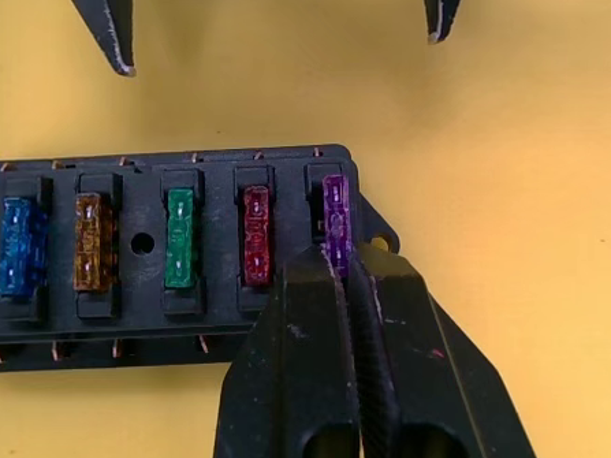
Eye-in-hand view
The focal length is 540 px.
1. Pixel (402,279): less than 6 centimetres from camera?
Nope
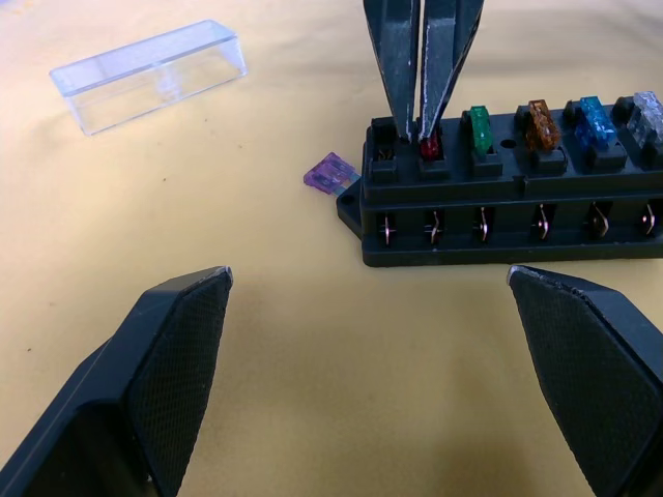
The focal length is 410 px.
2. Pixel (246,212): less than 30 centimetres from camera?
Yep
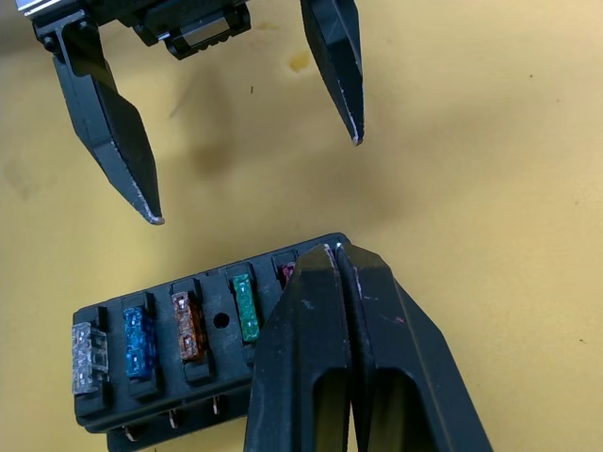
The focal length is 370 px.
3. Pixel (194,365): less than 4.8 centimetres from camera?
Nope
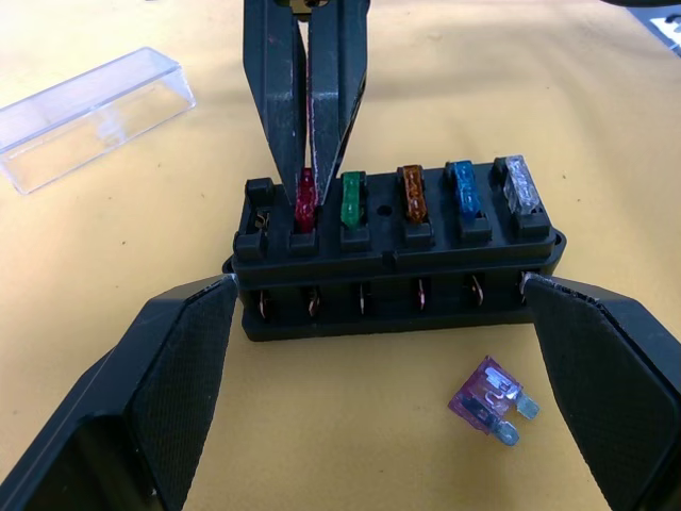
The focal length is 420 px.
4. Pixel (502,158): less than 17 centimetres from camera?
Yep
